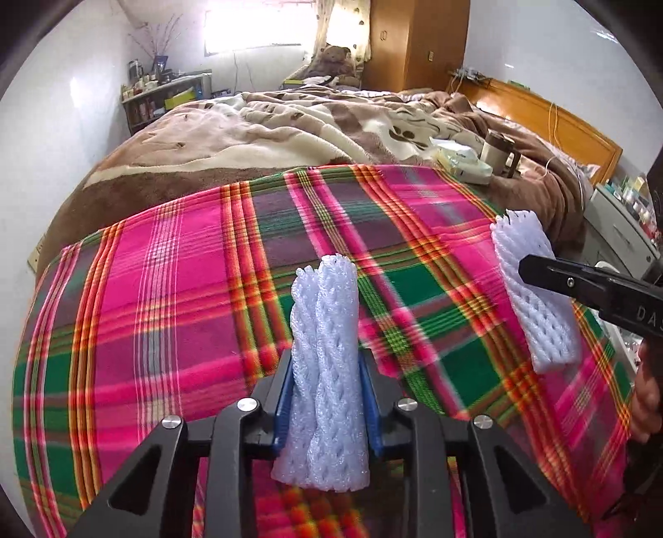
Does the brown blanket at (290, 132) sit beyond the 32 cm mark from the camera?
Yes
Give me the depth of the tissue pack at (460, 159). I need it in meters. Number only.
0.447
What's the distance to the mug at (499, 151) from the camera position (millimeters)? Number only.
501
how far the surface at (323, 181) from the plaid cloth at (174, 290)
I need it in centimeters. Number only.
17.7
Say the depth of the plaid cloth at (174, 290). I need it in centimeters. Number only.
15.4
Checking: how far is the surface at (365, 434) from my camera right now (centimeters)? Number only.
8.5
